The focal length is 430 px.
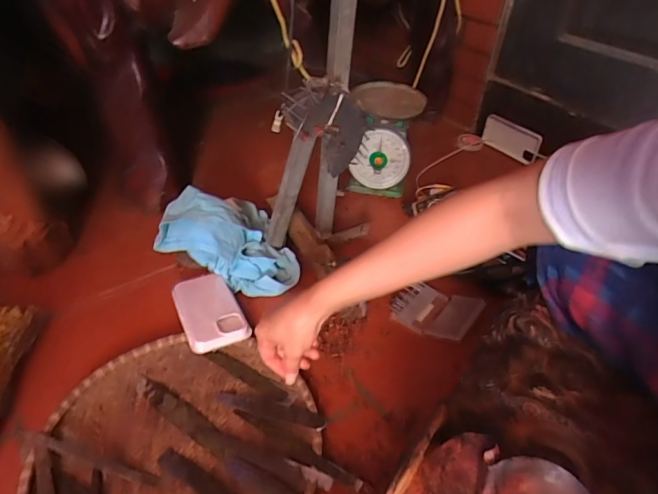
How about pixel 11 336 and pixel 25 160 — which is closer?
pixel 11 336

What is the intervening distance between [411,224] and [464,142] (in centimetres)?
74.9

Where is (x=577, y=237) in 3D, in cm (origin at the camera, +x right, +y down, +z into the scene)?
(19.2, -0.7, 32.9)

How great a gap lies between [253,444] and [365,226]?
447mm

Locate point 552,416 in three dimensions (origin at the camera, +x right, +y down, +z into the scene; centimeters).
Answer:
(20.0, 15.2, 37.8)

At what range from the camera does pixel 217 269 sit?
735mm

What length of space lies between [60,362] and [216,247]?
0.31 metres

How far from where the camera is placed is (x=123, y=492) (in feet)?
1.65

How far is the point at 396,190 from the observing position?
951 mm

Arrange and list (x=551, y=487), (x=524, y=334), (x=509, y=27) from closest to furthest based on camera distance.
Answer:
(x=551, y=487)
(x=524, y=334)
(x=509, y=27)

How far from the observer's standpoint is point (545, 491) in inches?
12.70

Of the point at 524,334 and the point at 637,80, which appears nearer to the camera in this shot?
the point at 524,334

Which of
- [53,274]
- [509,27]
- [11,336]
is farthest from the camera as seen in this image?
[509,27]

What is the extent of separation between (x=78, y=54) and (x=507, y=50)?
0.89 meters

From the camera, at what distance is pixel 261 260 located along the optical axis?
2.422ft

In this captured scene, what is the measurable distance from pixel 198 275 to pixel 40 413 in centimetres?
30.2

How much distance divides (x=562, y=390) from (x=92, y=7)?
0.83m

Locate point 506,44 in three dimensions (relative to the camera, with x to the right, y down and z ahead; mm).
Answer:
(405, -462, 981)

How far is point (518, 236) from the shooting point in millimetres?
388

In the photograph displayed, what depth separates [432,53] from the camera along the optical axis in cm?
102.6

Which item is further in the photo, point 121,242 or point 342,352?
point 121,242

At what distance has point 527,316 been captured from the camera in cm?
47.3

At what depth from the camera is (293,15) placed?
79.7cm
